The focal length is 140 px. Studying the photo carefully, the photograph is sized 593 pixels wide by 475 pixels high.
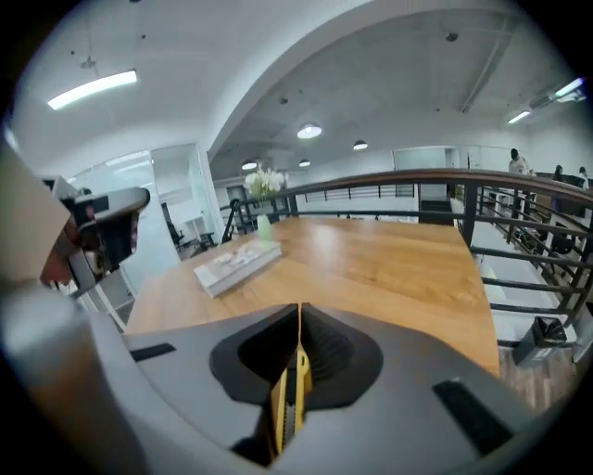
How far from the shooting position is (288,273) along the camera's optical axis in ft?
1.308

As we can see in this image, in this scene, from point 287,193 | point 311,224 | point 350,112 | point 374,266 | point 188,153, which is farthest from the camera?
point 350,112

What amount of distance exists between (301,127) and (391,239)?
3.030 metres

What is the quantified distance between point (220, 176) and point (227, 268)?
6.111 metres

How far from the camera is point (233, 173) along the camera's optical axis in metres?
5.367

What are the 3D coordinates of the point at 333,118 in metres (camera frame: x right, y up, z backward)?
(1.270, 4.310, -4.156)

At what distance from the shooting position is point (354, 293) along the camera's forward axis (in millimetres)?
276

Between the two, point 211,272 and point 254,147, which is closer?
point 211,272

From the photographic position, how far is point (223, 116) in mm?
1542

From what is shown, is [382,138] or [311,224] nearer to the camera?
[311,224]

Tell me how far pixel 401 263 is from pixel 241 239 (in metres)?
0.801

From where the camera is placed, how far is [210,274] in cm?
37.9

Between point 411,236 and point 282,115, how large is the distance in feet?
16.851

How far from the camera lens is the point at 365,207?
6.742 m

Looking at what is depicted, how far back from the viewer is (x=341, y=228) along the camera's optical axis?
68.4cm

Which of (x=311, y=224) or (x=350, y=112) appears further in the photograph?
(x=350, y=112)

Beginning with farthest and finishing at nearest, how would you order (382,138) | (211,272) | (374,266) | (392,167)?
(392,167) → (382,138) → (211,272) → (374,266)

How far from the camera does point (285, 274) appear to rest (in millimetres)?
396

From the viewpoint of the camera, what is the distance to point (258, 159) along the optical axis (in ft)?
16.403

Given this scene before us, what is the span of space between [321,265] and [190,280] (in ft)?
1.585

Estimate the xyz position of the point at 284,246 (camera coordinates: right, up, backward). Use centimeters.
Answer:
(-5.7, -4.2, -59.7)

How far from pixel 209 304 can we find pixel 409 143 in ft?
24.567

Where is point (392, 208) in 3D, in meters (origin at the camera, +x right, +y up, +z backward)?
(4.383, 1.313, -5.768)
